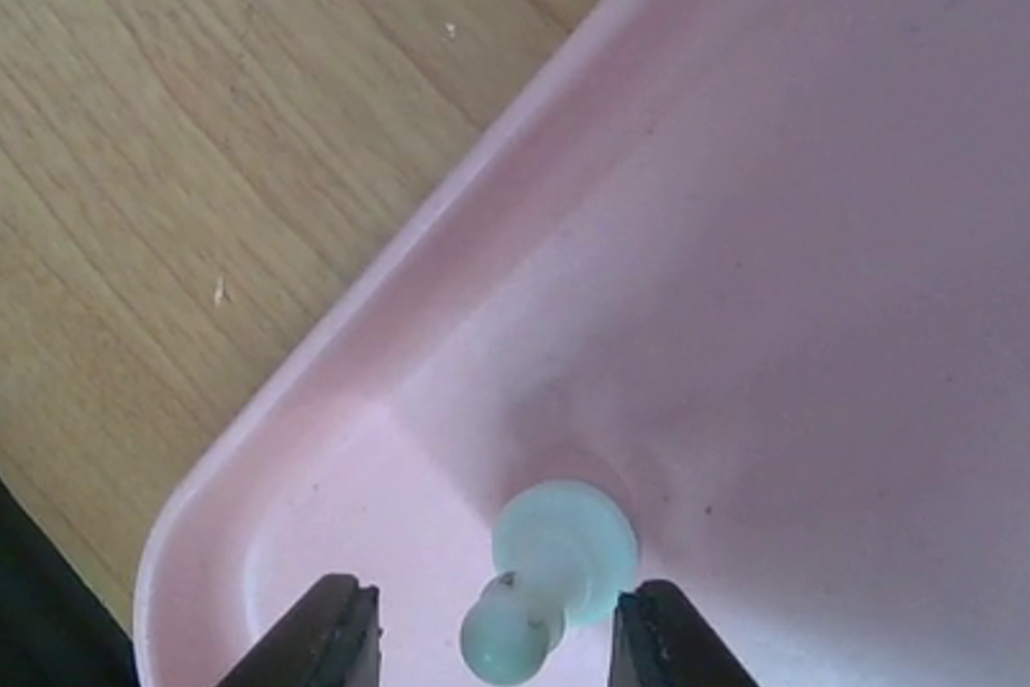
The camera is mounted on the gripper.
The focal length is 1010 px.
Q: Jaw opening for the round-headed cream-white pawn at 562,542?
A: around 1.3 cm
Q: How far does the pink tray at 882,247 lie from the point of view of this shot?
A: around 9.0 cm
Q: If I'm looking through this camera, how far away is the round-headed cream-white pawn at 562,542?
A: around 10.5 cm
